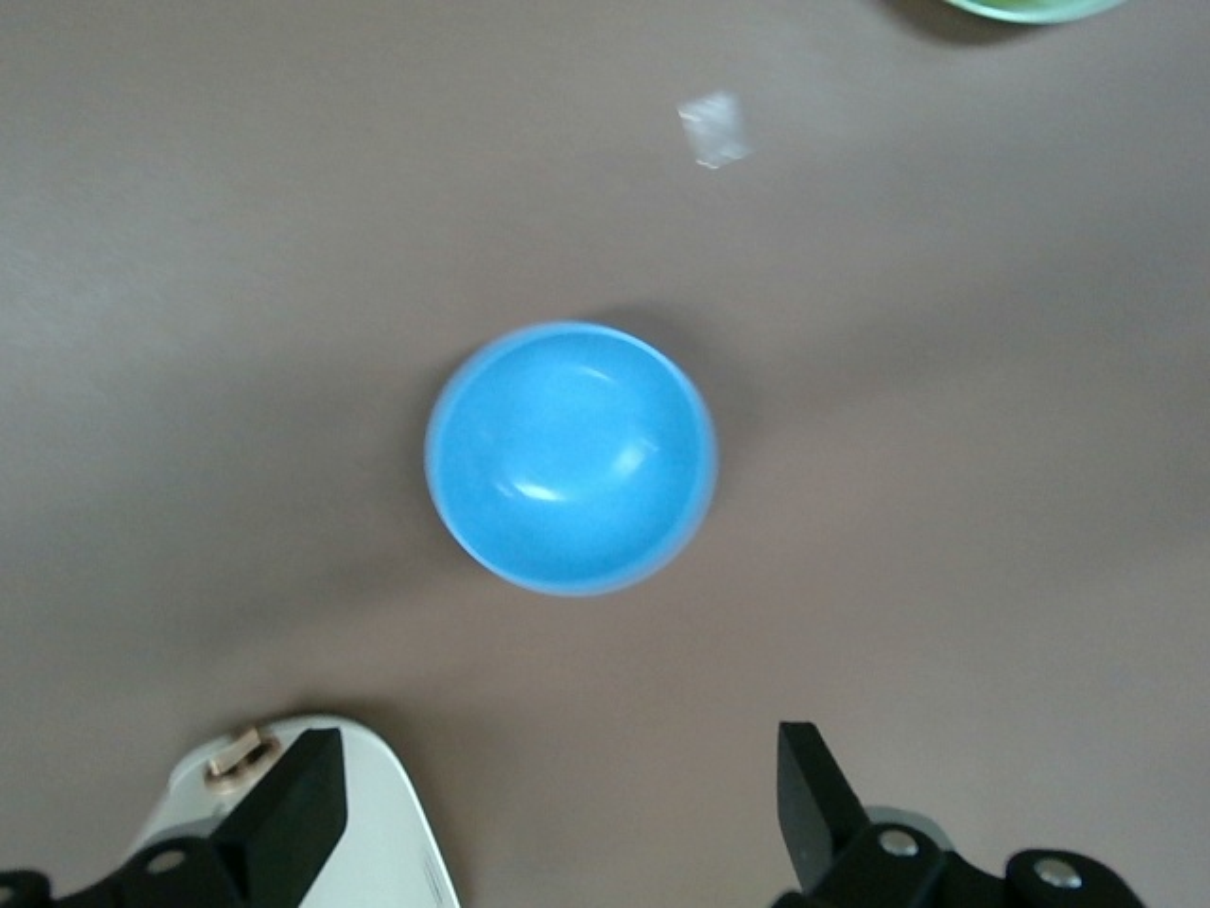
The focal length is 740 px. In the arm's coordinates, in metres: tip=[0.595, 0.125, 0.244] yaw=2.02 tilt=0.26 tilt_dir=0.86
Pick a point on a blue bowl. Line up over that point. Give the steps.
Blue bowl: at (570, 445)
Spot straight below the gripper: (542, 438)
Offset right in the picture ≈ 0.014 m
Offset up in the picture ≈ -0.006 m
Picture right, in the arm's axes = (cos(yaw), sin(yaw)) = (cos(2.02), sin(2.02)) = (-0.434, 0.901)
Picture up, in the arm's axes = (-sin(yaw), cos(yaw)) = (-0.901, -0.434)
Move = offset right × picture right + offset up × picture up = 0.014 × (-0.434, 0.901) + (-0.006) × (-0.901, -0.434) = (-0.001, 0.015) m
Goal = tip + move = (0.595, 0.125) + (-0.001, 0.015) = (0.594, 0.140) m
Distance to move = √((-0.001)² + 0.015²) = 0.015 m
Lined up before the move (within 0.02 m)? 0.015 < 0.02, so yes
